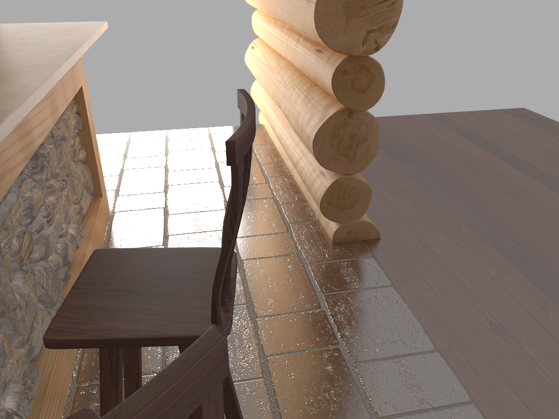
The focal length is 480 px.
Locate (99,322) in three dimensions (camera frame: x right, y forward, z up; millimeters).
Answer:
(-423, 1138, -265)

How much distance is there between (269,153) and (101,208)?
182 centimetres

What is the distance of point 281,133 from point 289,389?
2.39 m

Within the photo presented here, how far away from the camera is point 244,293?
2633 mm

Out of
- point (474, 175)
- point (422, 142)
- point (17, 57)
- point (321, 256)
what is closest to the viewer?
point (17, 57)

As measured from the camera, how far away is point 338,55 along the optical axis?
2.63 metres

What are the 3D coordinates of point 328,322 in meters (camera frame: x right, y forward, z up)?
(0.24, 2.43, -0.56)

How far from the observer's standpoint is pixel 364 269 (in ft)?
9.30

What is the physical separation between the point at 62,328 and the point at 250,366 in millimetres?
1185

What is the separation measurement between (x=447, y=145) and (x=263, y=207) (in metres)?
2.22

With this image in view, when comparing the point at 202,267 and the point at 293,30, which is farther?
the point at 293,30

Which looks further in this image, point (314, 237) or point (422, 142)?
point (422, 142)

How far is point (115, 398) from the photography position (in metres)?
1.27

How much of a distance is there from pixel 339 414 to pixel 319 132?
1499mm

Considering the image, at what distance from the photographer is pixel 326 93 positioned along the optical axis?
3010 mm

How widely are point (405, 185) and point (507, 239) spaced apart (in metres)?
0.98

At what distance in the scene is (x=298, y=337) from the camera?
2324mm

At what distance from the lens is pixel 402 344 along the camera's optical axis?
7.48 feet

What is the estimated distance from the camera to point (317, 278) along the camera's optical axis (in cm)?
276

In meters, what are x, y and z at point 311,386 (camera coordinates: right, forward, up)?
(0.14, 2.06, -0.75)

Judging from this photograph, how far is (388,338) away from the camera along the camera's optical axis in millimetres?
2317

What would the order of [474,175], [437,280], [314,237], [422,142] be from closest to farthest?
1. [437,280]
2. [314,237]
3. [474,175]
4. [422,142]

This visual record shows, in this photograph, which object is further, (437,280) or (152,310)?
(437,280)
